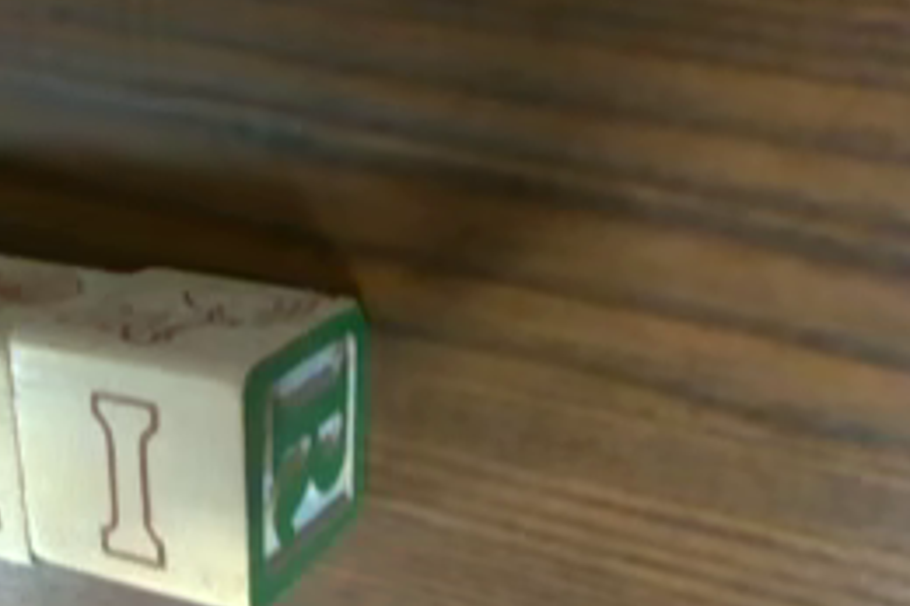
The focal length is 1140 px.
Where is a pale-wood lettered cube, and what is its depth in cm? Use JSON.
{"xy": [190, 380], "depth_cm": 11.8}
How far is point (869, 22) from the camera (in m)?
0.11
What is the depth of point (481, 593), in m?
0.15
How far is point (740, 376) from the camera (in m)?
0.13
